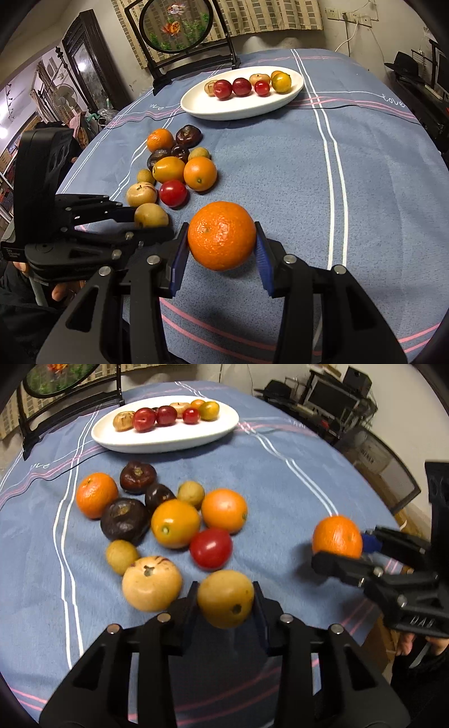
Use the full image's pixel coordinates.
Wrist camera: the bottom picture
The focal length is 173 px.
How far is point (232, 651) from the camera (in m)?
0.102
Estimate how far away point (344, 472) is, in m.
0.264
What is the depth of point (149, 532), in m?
0.141
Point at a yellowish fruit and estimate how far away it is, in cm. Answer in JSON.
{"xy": [225, 599], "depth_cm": 9.4}
